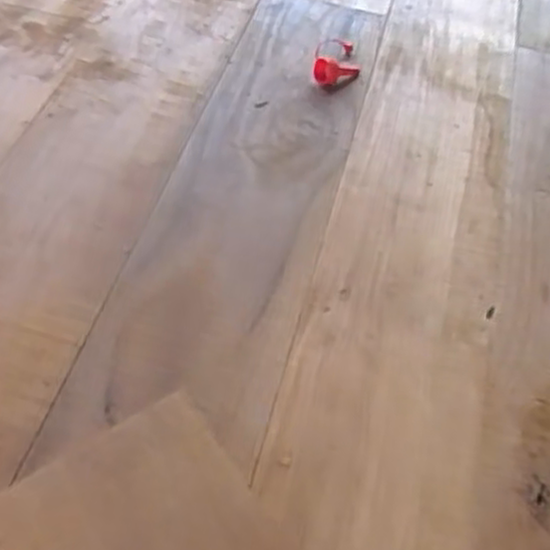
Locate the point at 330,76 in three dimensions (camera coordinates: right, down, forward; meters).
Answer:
(0.067, -0.247, 0.922)

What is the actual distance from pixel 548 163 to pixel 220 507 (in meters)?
0.559

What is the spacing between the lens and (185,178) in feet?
2.639

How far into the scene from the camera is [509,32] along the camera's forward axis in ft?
3.473

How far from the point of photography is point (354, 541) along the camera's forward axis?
591 mm

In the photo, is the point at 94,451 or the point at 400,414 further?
the point at 400,414

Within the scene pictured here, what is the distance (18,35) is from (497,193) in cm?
62.0

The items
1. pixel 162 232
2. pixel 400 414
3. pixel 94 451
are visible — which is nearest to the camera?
pixel 94 451

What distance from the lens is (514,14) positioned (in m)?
1.100

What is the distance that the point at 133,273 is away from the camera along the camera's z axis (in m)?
0.716

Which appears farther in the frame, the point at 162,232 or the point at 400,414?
the point at 162,232

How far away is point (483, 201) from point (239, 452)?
401mm

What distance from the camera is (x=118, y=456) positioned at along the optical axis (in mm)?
596

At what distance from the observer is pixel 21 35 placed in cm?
93.3

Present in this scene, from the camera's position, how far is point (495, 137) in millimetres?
909

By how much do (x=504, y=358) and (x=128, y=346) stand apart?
337 mm

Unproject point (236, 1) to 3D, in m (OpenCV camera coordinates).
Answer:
(-0.055, -0.384, 1.028)

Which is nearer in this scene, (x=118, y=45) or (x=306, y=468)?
(x=306, y=468)

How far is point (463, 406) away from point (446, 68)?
0.494 m

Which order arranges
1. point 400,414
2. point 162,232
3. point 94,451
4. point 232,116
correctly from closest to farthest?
1. point 94,451
2. point 400,414
3. point 162,232
4. point 232,116

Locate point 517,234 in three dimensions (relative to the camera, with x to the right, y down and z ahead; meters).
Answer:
(0.254, -0.045, 0.812)

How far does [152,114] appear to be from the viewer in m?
0.863

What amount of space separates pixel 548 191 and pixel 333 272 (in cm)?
28.9
